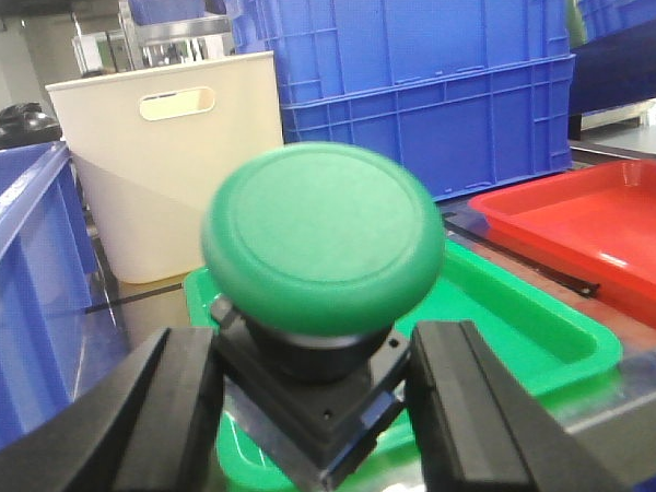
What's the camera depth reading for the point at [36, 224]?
Roughly 0.406 metres from the viewpoint.
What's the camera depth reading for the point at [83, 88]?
Roughly 0.529 metres from the viewpoint.
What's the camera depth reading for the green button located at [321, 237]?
Roughly 0.087 metres from the viewpoint.
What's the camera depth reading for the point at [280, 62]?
Roughly 0.640 metres from the viewpoint.
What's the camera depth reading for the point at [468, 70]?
Roughly 0.702 metres from the viewpoint.
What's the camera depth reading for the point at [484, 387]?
Roughly 0.092 metres from the viewpoint.
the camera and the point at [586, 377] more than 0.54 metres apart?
Nope.
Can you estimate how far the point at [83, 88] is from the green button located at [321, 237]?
I get 0.527 metres.
